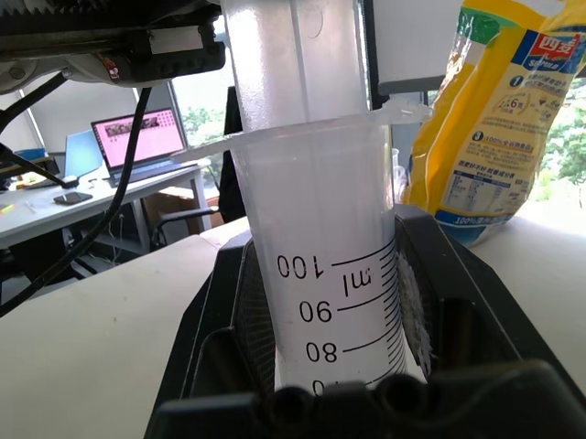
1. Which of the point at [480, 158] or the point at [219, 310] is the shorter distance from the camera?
Weighing the point at [480, 158] against the point at [219, 310] for camera distance, the nearer is the point at [219, 310].
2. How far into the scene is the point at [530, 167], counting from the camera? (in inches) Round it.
The distance from the camera to the point at [530, 167] is 14in.
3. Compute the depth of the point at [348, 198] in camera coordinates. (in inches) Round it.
The distance from the camera to the point at [348, 198] is 3in.
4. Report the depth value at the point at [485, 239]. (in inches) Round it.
The distance from the camera to the point at [485, 239] comes out to 18in.
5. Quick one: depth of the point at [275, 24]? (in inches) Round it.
From the viewpoint of this photo, the point at [275, 24] is 3in away.
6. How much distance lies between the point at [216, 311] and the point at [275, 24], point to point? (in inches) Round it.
Going straight from the point at [216, 311] to the point at [275, 24] covers 2in.
